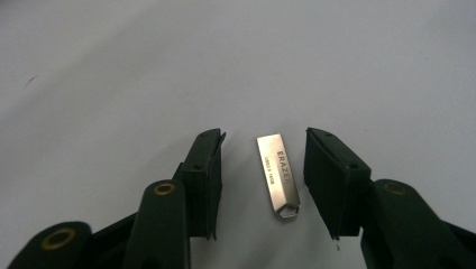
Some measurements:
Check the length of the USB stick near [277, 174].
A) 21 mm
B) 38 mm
B) 38 mm
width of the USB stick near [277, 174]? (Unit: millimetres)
12 mm.
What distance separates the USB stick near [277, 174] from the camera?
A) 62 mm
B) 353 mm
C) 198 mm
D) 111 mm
D) 111 mm
